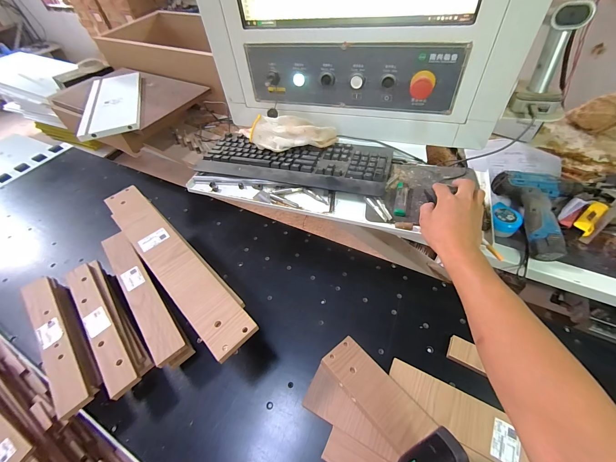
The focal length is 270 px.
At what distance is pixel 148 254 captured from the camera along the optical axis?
0.581 meters

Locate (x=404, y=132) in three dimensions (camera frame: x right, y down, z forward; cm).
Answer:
(22.0, -22.5, 60.6)

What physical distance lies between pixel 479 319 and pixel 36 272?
3.844ft

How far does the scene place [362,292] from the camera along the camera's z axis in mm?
661

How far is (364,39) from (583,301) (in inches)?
29.82

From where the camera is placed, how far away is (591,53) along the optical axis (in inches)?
66.57

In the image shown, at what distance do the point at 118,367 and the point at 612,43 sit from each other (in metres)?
2.860

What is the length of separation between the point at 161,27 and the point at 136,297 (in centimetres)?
116.5

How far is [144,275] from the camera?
64.4 cm

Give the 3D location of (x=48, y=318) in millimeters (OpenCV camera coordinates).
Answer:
(-605, 203, 622)

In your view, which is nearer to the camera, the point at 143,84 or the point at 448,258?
the point at 448,258

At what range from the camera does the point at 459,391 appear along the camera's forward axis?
49.5 centimetres

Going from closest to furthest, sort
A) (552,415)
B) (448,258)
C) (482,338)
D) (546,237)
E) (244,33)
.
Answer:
(552,415) → (482,338) → (448,258) → (546,237) → (244,33)

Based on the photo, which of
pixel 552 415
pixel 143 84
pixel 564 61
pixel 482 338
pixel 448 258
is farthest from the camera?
pixel 564 61

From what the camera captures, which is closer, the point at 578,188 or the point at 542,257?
the point at 542,257

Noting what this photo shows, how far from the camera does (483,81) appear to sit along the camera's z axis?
1.610ft

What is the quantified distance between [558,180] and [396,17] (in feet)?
1.560

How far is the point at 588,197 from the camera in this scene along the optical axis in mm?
615

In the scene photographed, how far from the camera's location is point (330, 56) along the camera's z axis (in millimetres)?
549

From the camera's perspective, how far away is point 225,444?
0.493 metres

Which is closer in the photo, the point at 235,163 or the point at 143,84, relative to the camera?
the point at 235,163

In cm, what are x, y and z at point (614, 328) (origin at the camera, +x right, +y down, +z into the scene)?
(64.7, 20.7, 56.3)

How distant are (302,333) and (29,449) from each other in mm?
986
